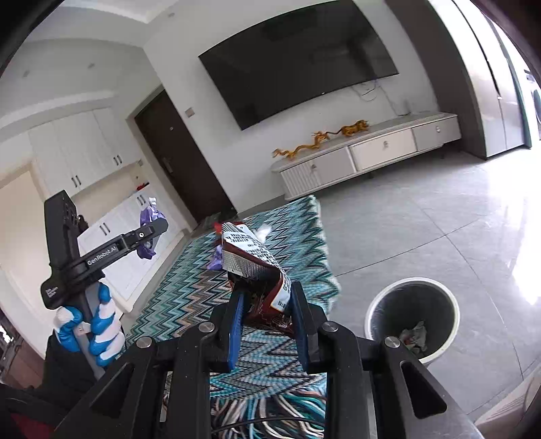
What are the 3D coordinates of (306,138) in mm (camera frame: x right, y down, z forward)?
(349, -852, 1678)

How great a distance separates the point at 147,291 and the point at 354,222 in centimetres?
215.1

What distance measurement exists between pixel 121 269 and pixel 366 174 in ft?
8.61

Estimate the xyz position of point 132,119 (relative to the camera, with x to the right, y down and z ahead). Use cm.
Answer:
(-196.2, -168.4, 220.4)

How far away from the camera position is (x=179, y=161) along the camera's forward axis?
8.439ft

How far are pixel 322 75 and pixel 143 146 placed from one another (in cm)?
246.9

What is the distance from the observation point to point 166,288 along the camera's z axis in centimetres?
62.4

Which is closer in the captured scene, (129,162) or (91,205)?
(91,205)

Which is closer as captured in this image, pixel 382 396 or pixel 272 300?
pixel 382 396

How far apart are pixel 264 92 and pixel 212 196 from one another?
164.0 centimetres

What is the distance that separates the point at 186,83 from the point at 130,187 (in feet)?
5.44

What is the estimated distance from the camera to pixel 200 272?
60.4 centimetres

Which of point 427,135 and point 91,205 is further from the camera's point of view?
point 91,205

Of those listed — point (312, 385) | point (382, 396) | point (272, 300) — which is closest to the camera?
point (382, 396)

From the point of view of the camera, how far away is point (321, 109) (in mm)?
1521

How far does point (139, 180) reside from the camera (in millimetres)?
2547

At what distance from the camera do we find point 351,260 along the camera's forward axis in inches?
39.55

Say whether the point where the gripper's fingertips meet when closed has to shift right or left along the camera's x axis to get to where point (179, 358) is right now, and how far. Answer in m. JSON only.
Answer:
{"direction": "left", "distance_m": 0.033}

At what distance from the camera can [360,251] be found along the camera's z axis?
102.0 cm

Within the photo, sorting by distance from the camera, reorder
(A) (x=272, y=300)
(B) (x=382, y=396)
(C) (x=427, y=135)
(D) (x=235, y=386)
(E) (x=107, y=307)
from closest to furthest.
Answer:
1. (B) (x=382, y=396)
2. (A) (x=272, y=300)
3. (E) (x=107, y=307)
4. (D) (x=235, y=386)
5. (C) (x=427, y=135)

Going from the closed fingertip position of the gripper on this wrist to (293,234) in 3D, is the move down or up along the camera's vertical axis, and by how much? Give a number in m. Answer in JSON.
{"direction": "up", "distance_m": 0.038}

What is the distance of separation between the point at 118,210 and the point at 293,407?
2.54 meters

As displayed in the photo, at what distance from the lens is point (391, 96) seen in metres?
1.32

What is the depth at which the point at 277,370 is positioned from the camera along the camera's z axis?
9.53 inches

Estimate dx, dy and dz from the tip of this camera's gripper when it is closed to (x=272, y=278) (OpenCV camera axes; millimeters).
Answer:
(2, -12, -12)

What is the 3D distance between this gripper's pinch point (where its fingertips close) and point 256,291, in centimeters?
1.7

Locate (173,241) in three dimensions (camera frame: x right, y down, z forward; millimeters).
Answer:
(-1293, 87, 2697)
